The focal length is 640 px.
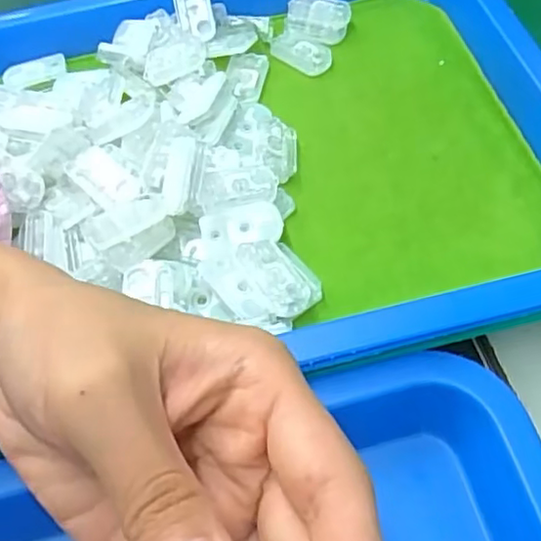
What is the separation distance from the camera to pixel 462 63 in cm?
35.1

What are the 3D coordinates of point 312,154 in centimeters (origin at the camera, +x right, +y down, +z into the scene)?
(2.3, -6.2, 33.5)

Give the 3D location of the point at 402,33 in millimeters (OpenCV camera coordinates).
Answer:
(80, -143, 371)

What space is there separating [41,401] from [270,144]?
202 millimetres

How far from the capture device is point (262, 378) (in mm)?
160

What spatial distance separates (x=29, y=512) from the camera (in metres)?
0.252

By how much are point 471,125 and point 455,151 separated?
0.018m

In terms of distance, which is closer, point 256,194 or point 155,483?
point 155,483

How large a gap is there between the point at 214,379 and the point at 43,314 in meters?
0.048

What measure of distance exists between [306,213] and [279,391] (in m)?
0.167

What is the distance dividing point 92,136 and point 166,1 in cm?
10.9

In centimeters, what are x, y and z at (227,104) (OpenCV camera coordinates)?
(-2.3, -8.9, 33.4)

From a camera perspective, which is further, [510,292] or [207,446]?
[510,292]

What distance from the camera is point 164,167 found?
30.8 cm

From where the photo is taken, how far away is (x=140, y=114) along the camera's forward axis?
12.65 inches

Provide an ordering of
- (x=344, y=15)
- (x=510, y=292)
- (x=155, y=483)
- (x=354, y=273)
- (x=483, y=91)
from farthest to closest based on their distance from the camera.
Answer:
(x=344, y=15) → (x=483, y=91) → (x=354, y=273) → (x=510, y=292) → (x=155, y=483)

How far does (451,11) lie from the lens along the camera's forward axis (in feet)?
1.259

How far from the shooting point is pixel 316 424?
0.155 meters

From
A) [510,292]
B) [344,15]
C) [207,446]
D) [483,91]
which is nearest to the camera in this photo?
[207,446]

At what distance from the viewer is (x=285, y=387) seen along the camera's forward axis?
160 millimetres

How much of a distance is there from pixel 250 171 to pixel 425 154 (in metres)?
0.091

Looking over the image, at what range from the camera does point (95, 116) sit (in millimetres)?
330

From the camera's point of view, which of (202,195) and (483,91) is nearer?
(202,195)
